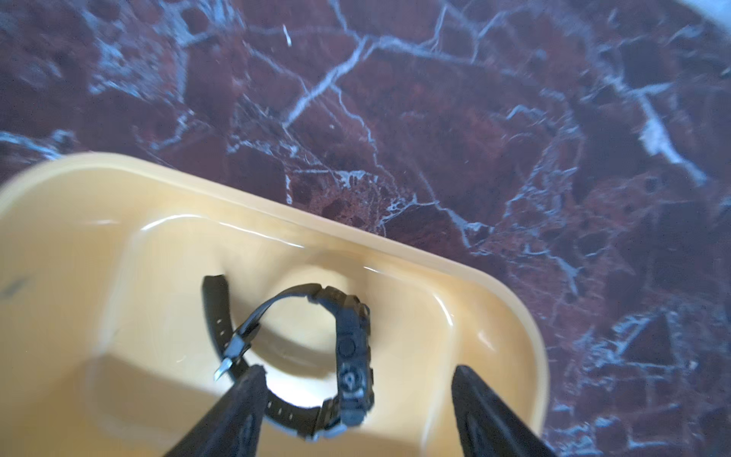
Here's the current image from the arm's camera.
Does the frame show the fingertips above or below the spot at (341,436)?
Above.
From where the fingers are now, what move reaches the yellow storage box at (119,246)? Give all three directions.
Left: 14.2cm, up: 1.2cm and forward: 6.8cm.
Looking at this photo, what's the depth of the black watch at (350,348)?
12.2cm.
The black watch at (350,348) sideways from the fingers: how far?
Left: 0.4cm.
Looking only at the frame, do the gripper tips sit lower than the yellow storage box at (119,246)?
Yes.
